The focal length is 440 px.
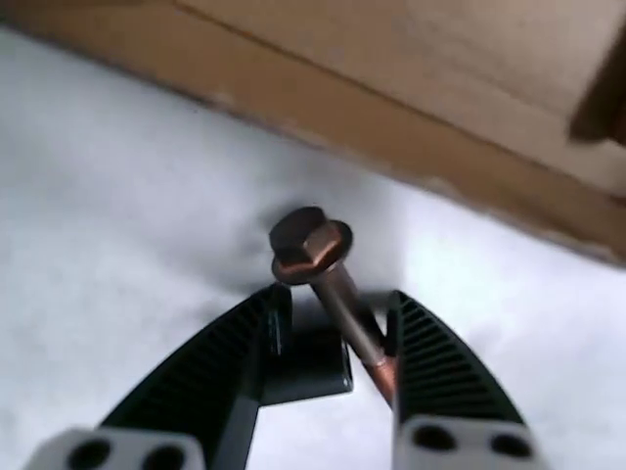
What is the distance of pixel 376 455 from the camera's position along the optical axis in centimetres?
20.1

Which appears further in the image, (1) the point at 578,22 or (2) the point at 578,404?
(2) the point at 578,404

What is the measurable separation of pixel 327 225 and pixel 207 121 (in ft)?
0.145

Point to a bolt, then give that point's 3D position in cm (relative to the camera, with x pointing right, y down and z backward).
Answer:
(311,246), at (-0.1, 0.3, -11.3)

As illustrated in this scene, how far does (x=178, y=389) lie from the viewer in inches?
3.64

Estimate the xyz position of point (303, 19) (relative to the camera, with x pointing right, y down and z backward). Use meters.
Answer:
(-0.002, -0.051, -0.106)

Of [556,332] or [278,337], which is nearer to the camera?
[278,337]

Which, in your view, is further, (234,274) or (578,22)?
(234,274)

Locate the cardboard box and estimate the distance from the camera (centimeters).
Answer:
[411, 88], 11.6 centimeters

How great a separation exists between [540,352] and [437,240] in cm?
6.7

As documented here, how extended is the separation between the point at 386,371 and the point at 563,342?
0.238 ft

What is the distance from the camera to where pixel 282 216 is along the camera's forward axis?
0.138 meters

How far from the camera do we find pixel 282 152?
0.127 metres

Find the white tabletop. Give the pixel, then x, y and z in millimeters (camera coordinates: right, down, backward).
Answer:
(118, 196), at (-59, -11, -134)

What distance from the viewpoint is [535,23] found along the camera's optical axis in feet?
0.356

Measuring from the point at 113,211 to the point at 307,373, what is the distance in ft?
0.269

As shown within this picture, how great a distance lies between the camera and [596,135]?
0.124 metres

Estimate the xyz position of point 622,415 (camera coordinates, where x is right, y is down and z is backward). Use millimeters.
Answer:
(131, 77, -185)

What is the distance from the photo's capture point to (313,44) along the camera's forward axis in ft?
0.359

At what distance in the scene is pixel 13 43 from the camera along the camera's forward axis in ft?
0.370
